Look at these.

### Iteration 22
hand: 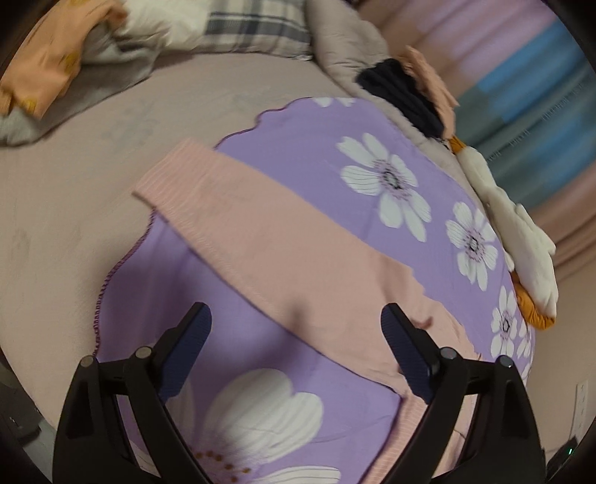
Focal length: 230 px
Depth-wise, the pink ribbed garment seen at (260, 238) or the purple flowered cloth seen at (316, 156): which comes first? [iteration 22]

The pink ribbed garment.


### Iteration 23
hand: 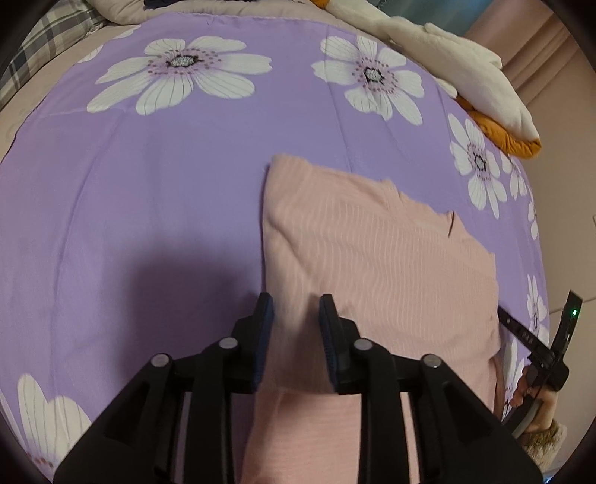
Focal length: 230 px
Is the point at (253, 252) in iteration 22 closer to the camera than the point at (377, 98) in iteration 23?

Yes.

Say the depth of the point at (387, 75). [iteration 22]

0.440 m.

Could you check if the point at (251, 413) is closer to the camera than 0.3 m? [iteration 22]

Yes.

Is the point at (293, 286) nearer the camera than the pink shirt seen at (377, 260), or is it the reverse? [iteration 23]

The point at (293, 286).

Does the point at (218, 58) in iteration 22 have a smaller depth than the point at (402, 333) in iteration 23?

No.

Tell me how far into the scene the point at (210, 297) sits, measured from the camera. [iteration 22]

0.154 m.

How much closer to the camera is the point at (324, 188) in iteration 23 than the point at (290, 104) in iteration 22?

0.149 m.

